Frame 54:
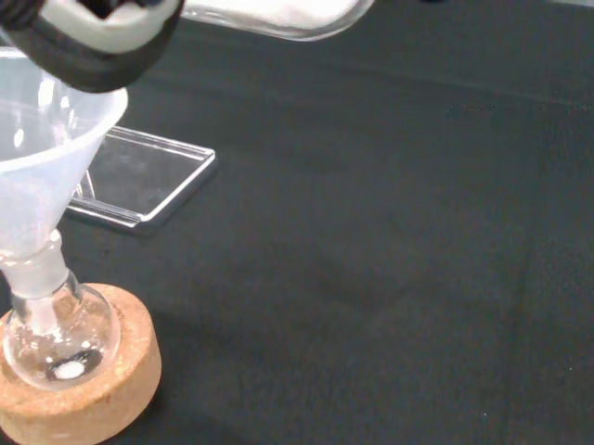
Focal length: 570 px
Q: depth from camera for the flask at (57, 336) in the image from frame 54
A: about 242 millimeters
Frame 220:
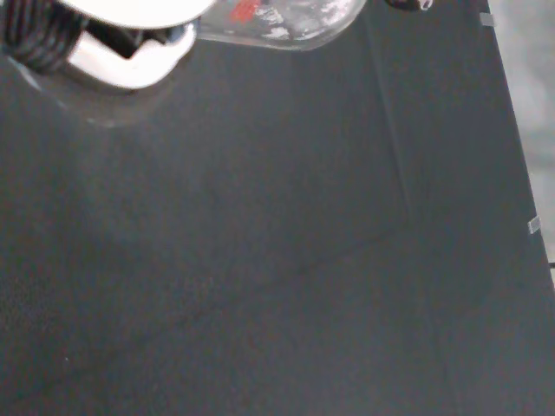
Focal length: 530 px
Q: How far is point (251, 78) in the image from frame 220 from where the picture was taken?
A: about 405 millimeters
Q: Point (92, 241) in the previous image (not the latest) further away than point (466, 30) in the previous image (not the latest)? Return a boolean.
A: false
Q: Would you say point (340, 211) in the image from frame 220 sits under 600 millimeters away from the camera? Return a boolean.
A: true
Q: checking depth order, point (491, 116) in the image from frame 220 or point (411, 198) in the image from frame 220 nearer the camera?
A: point (411, 198) in the image from frame 220
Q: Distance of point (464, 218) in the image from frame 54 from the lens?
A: about 385 millimeters
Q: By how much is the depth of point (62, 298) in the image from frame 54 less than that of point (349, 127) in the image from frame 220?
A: 238 millimeters
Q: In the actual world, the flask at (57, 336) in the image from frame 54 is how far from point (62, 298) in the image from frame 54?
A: about 16 millimeters
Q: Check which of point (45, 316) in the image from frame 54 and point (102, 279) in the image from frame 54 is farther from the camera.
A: point (102, 279) in the image from frame 54
